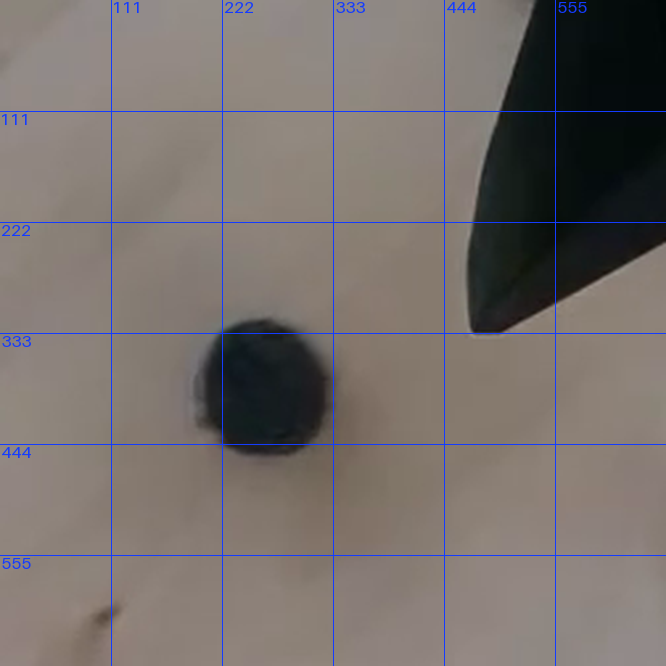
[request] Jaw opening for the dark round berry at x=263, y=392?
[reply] 2.3 centimetres
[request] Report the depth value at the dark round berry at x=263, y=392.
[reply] 14.4 centimetres
